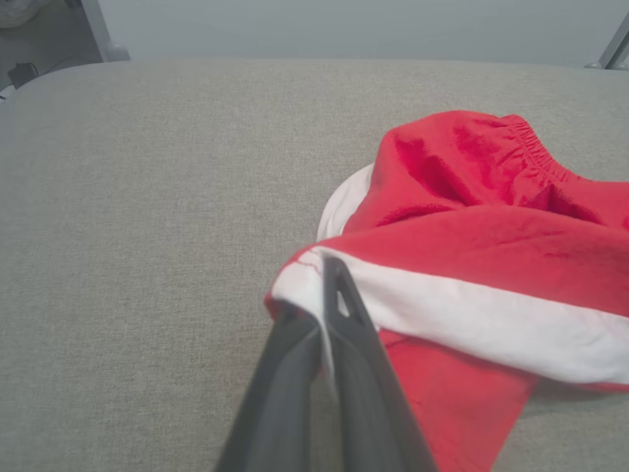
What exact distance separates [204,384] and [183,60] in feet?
1.096

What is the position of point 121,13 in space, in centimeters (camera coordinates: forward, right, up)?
(60.5, -32.3, 37.3)

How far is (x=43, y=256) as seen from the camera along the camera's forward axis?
0.771ft

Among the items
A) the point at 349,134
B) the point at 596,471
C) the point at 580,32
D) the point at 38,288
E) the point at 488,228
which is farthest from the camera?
the point at 580,32

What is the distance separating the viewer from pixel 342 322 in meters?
0.080

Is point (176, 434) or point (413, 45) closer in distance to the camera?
point (176, 434)

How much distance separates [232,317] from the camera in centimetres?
21.4

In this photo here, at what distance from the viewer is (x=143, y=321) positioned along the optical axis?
21.1 cm

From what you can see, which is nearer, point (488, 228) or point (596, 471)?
point (488, 228)

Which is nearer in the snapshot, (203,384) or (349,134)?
(203,384)

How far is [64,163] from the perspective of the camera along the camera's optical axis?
286 mm

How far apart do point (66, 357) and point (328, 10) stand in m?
0.629

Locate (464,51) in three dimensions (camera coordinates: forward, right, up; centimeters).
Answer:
(68.5, 28.6, 35.3)

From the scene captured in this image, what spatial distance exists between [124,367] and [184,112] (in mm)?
221

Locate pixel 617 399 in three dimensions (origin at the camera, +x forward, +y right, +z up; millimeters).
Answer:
(198, 165, -90)

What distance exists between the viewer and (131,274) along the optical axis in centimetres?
22.8

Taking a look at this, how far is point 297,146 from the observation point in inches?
11.80

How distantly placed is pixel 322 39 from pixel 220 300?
591 mm

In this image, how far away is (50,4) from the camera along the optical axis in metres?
1.299

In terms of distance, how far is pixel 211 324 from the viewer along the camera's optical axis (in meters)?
0.211

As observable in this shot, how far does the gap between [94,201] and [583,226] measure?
290 millimetres

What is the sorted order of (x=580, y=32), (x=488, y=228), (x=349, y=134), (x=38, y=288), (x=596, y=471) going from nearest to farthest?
1. (x=488, y=228)
2. (x=596, y=471)
3. (x=38, y=288)
4. (x=349, y=134)
5. (x=580, y=32)

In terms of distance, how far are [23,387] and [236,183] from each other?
16.7 centimetres
